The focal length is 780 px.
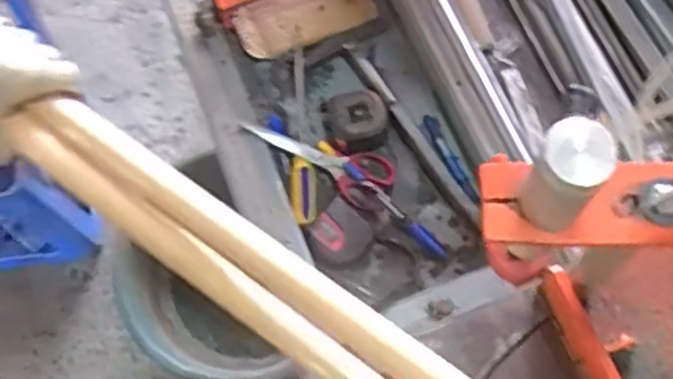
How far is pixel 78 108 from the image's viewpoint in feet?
1.871

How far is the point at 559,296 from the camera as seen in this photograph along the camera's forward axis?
24.49 inches

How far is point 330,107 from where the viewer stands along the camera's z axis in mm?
835

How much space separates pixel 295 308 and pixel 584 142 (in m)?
0.249

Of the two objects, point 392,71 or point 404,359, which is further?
point 392,71

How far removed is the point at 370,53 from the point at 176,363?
2.354ft

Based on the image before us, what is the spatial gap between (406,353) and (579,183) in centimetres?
20.0

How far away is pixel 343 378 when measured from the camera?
557 millimetres

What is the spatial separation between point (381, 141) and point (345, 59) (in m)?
0.118

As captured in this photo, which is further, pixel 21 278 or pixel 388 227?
pixel 21 278

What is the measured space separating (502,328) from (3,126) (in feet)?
1.396

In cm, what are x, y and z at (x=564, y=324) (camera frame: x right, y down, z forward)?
(18.1, 10.6, 62.3)

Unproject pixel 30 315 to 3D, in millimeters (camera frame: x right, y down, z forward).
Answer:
(-560, 230, 1439)

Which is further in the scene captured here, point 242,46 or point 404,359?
point 242,46

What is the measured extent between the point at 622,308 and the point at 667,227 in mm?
220

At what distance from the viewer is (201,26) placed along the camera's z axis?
0.839 meters

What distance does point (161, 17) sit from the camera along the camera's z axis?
5.417 ft

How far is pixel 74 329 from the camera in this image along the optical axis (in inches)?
56.12

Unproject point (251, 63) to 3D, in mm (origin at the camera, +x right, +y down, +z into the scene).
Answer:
(-96, -143, 887)

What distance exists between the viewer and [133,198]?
1.828ft

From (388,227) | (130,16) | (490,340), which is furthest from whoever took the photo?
(130,16)

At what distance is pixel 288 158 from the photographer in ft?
2.689

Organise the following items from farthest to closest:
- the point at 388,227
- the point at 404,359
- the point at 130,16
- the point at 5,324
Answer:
the point at 130,16, the point at 5,324, the point at 388,227, the point at 404,359
